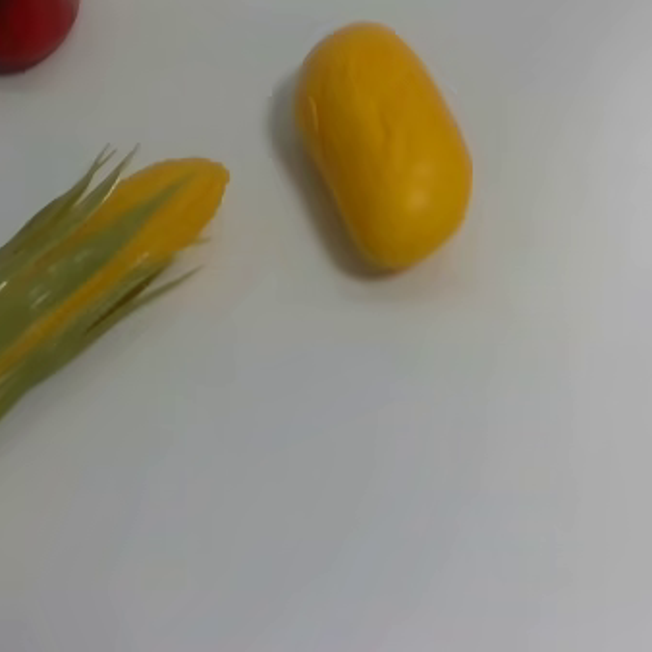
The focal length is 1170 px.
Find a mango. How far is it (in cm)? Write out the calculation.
Position in the image: (377, 126)
Edges: (320, 175), (448, 111)
Span in the image = √((448 − 320)² + (175 − 111)²) = 143 px
True span ≈ 5.8 cm
Depth = focal length × true span / span in the image = 1170 × 5.8 / 143 = 47.5 cm
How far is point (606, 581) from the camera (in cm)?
39.4
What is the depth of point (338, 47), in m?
0.494
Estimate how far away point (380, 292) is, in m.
0.467
